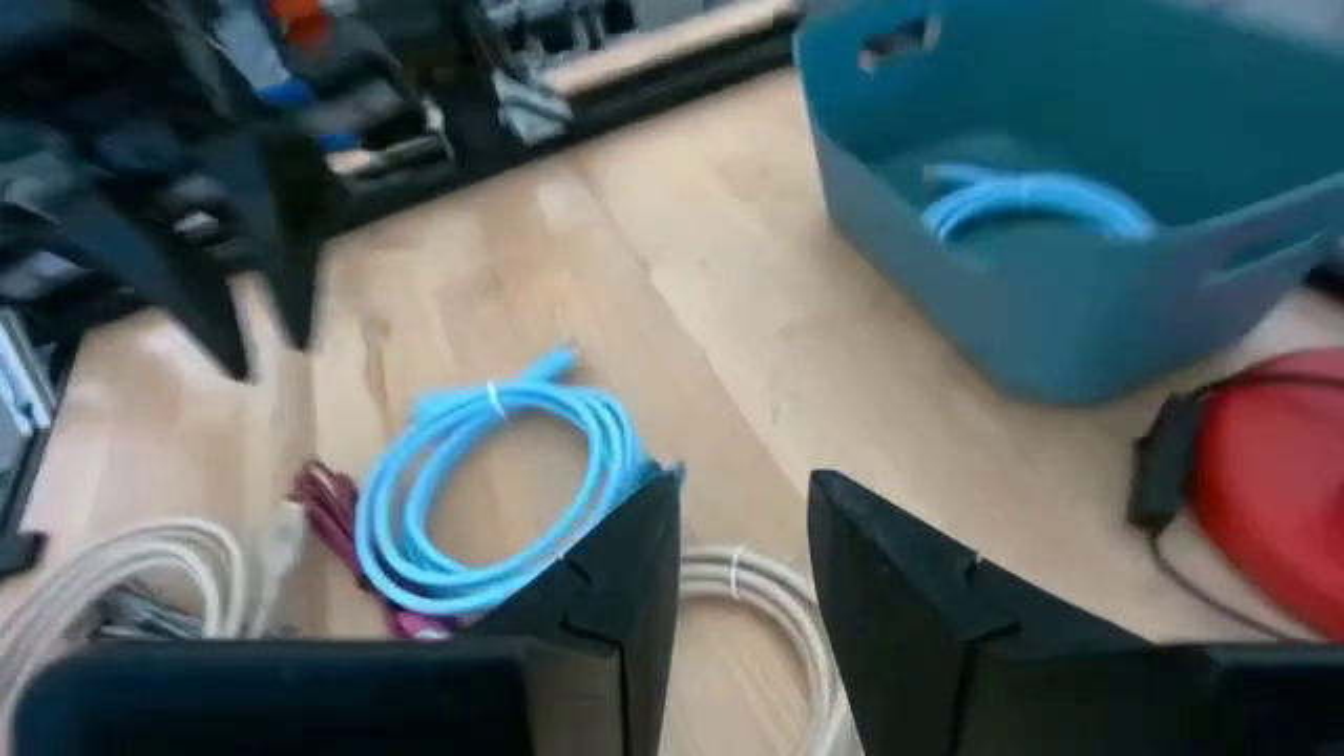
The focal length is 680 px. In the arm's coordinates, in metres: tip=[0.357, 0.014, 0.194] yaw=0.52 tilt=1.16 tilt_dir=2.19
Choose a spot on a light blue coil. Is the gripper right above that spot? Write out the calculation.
Light blue coil: at (498, 475)
Going straight down, the gripper lands: below the picture
Gap right in the picture ~ -0.154 m
Gap up in the picture ~ 0.165 m
Picture right, in the arm's axes = (cos(yaw), sin(yaw)) = (cos(0.52), sin(0.52)) = (0.868, 0.497)
Picture up, in the arm's axes = (-sin(yaw), cos(yaw)) = (-0.497, 0.868)
Move = gap right * picture right + gap up * picture up = -0.154 * (0.868, 0.497) + 0.165 * (-0.497, 0.868) = (-0.216, 0.067) m
New position = tip + move = (0.357, 0.014) + (-0.216, 0.067) = (0.141, 0.081) m
Distance to move = sqrt((-0.216)**2 + 0.067**2) = 0.226 m
Lined up (within 0.02 m)? 0.226 >= 0.02, so no
